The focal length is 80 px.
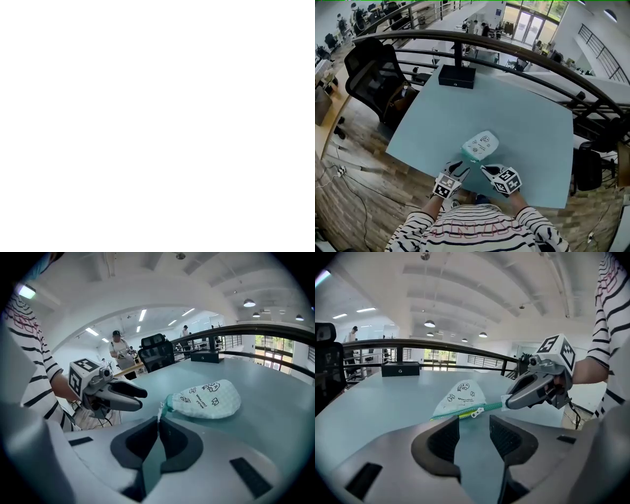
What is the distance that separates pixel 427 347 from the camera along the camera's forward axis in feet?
2.243

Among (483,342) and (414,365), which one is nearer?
(414,365)

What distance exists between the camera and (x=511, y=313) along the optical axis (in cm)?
337.7

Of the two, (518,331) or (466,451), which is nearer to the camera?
(466,451)

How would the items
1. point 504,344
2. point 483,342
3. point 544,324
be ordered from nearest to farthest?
point 544,324
point 504,344
point 483,342

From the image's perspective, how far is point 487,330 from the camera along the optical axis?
5.528 meters

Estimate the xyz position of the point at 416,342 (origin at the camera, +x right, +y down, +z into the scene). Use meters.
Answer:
(-0.505, -0.314, 0.609)

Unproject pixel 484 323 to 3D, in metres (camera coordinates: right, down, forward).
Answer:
(0.832, -3.804, 4.862)

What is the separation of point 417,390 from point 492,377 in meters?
0.642

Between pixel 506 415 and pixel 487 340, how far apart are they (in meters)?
6.402

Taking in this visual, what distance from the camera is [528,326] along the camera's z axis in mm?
3447

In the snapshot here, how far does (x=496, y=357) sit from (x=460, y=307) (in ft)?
14.551

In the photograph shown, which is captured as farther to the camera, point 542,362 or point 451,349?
point 451,349

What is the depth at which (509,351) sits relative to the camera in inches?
187.97

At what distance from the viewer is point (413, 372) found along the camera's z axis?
0.472 meters

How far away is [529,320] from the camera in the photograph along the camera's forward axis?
10.857 ft

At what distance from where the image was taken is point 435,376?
1.842ft

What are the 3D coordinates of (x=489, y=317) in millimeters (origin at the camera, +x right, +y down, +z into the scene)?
(1049, -3786, 4261)

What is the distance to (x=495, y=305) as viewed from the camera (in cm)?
324.3

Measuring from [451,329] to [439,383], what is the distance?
6647mm

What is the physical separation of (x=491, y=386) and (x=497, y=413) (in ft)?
0.903

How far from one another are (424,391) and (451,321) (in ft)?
19.966

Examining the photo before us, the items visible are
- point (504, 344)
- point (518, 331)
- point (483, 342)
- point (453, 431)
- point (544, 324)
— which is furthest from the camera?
point (483, 342)
